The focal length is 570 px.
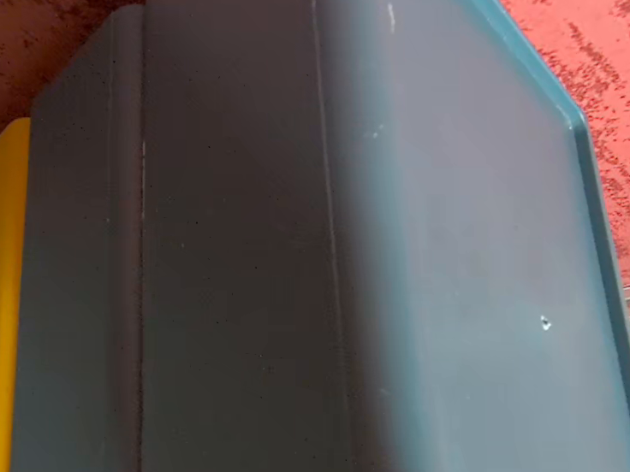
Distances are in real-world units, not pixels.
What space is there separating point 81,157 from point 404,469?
0.457 ft

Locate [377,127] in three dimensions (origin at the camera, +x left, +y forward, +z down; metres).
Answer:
(-0.011, 0.115, -0.018)

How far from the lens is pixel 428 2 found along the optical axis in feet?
0.528

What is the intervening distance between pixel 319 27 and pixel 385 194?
0.123 feet

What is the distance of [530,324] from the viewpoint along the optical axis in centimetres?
16.5

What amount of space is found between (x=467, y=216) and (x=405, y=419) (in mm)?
65

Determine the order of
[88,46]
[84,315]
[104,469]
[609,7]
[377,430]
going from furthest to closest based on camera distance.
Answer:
[609,7]
[88,46]
[84,315]
[104,469]
[377,430]

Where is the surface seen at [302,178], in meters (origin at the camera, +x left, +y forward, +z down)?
(0.003, 0.118, -0.010)

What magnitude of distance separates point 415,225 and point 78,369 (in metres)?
0.103

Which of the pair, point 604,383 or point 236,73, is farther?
point 604,383

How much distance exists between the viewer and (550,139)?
0.763 feet

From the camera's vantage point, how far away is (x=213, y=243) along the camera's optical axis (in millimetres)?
131

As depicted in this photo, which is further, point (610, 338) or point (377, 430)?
point (610, 338)

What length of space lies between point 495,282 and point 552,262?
5.2 cm

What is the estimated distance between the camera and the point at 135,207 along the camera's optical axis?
15.7 centimetres

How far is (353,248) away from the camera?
0.349 feet

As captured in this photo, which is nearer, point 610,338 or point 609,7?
point 610,338

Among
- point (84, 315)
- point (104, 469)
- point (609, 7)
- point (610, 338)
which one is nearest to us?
point (104, 469)

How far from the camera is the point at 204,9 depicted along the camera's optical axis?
0.155 m

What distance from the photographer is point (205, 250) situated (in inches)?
5.19

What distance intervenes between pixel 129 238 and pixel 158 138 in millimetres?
26

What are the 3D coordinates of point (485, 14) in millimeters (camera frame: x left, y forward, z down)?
(-51, 200, -63)

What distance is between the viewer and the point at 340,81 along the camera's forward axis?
11.9cm
